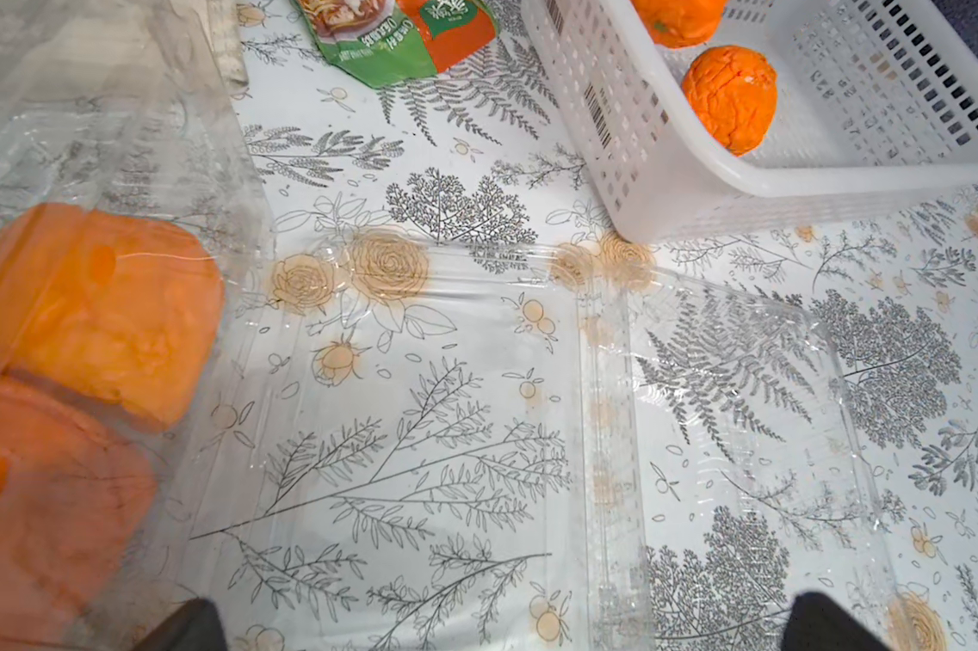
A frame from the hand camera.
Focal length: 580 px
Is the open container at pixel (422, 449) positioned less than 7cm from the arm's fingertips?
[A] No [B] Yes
A
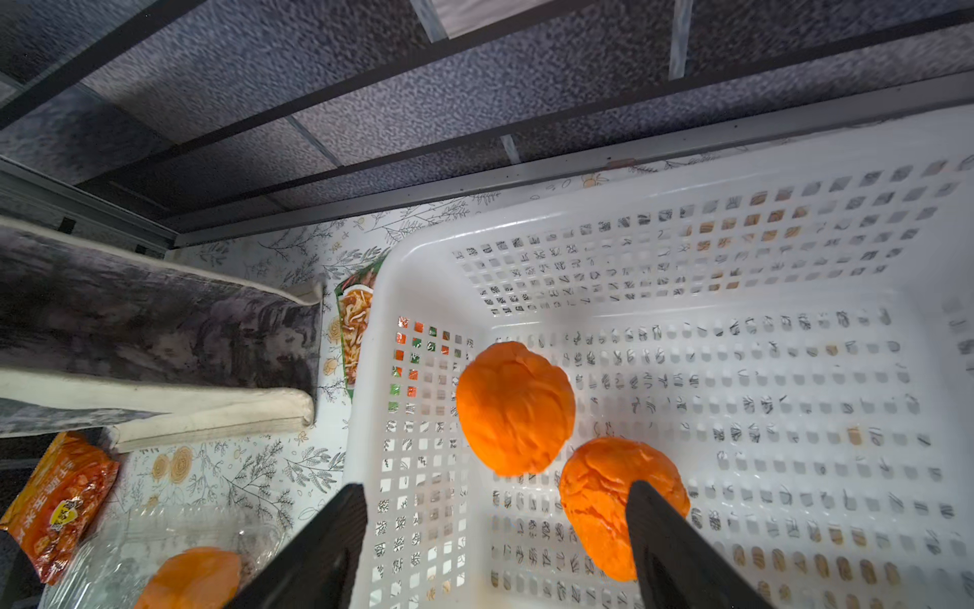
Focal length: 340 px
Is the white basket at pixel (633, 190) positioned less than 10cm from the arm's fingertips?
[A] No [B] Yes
A
